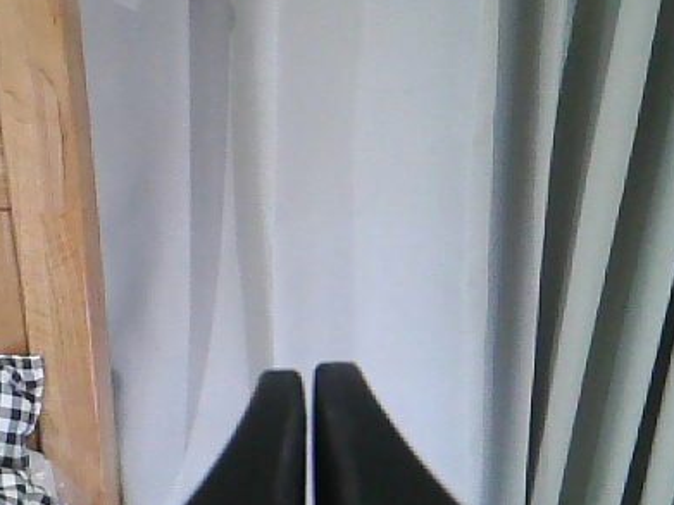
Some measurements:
[INFO] how much farther the spot at [107, 124] is than the spot at [43, 240]: 11.2 centimetres
[INFO] how much farther the spot at [161, 145] is than the spot at [66, 250]: 12.0 centimetres
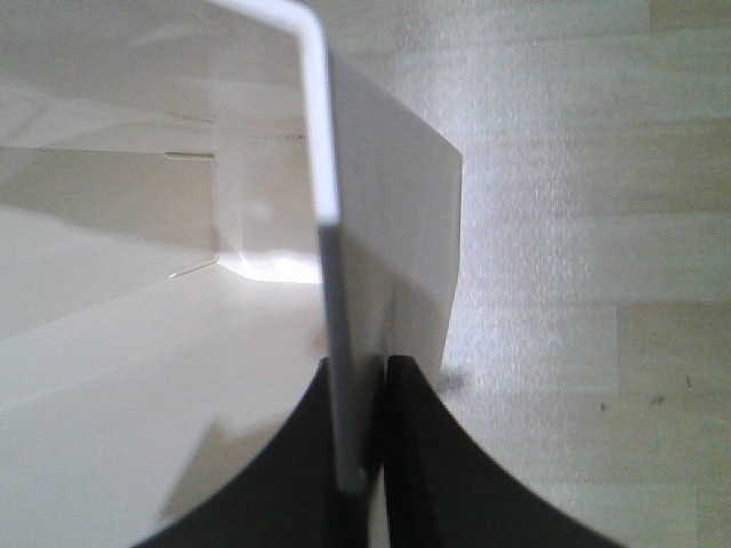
[INFO] how much farther the spot at [459, 135] is than the spot at [53, 500]: 56.7 centimetres
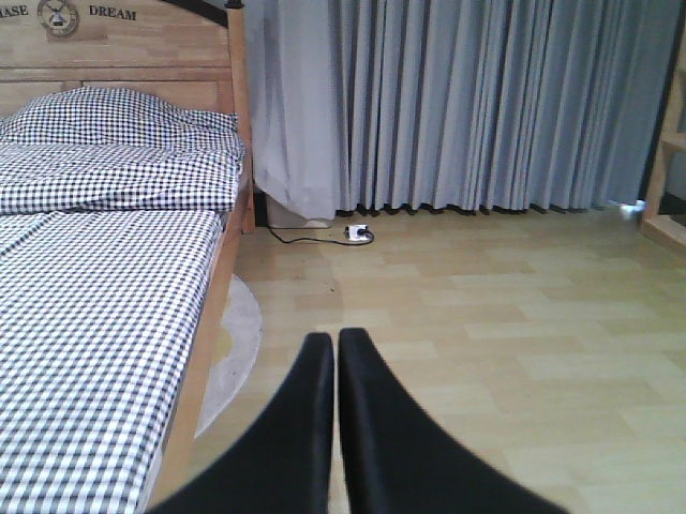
[INFO] how much farther the spot at [121, 69] is than the spot at [643, 376]: 65.4 centimetres
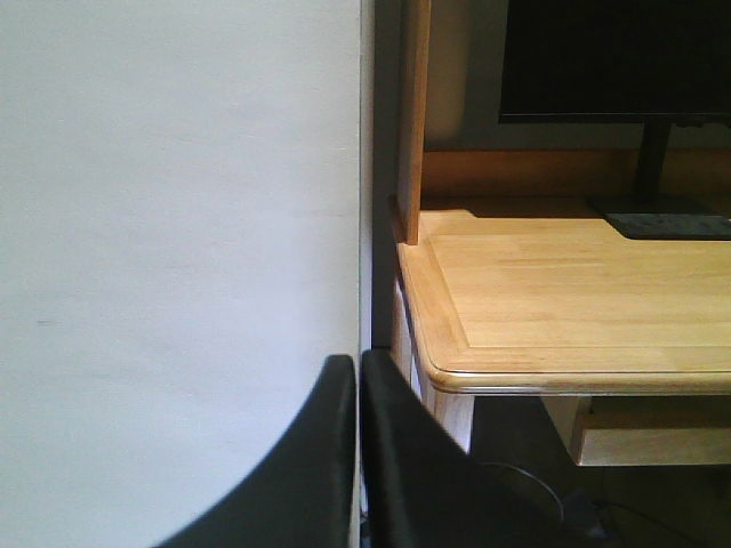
[INFO] how much farther the spot at [695, 175] is than the spot at [186, 39]: 30.4 centimetres
